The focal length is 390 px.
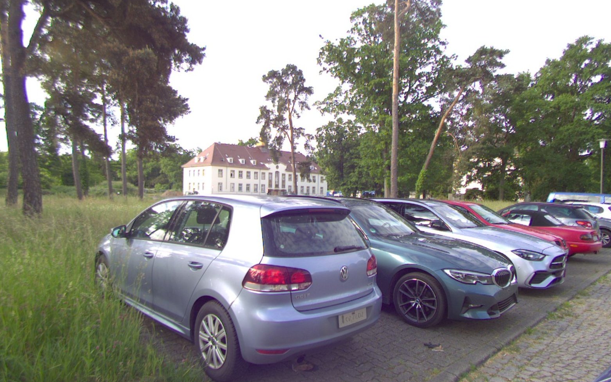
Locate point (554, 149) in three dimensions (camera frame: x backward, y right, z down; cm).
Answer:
(-6843, 4186, -680)

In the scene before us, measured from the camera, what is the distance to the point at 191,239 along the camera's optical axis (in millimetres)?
3602

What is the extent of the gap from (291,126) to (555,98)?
139ft

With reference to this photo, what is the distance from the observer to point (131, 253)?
4252 mm

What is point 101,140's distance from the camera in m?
9.45

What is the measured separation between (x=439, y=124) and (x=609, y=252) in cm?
4203

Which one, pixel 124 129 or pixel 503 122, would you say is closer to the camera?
pixel 124 129

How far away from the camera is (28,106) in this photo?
10263 millimetres

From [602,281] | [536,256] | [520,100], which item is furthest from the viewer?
[520,100]

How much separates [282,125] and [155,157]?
21.7 metres

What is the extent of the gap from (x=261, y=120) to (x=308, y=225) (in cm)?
5800

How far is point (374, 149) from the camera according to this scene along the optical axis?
5344 centimetres

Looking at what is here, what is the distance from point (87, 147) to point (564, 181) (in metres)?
68.5

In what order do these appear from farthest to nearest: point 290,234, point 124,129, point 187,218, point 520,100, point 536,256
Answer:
point 520,100 > point 124,129 > point 536,256 > point 187,218 > point 290,234

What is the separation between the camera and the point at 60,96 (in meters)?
10.1

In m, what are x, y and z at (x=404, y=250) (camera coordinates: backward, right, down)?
(-4.94, 1.23, 0.72)

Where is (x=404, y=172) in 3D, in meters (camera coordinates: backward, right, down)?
(-53.33, 13.23, -2.33)

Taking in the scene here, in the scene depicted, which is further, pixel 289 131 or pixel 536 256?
pixel 289 131

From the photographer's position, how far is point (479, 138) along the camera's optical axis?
1982 inches

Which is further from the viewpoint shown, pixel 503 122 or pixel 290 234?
pixel 503 122

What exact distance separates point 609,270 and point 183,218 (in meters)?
9.45

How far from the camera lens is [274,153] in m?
61.4

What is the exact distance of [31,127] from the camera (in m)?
10.4
